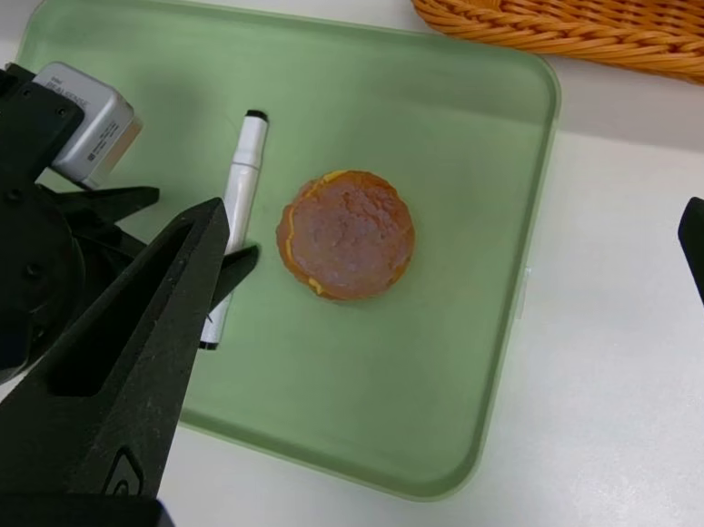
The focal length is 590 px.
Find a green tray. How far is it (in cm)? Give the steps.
Location: (349, 385)
Edges: (214, 433), (302, 19)
Size in the image = sqrt((302 - 214)**2 + (433 - 19)**2) = 423 px
Physical size ~ 27.4 cm
Depth = focal length * physical size / size in the image = 590 * 27.4 / 423 = 38.2 cm
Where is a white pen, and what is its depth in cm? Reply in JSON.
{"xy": [252, 136], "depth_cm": 37.7}
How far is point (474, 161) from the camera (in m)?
0.361
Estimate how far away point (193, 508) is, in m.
0.356
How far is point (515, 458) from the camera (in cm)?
32.8
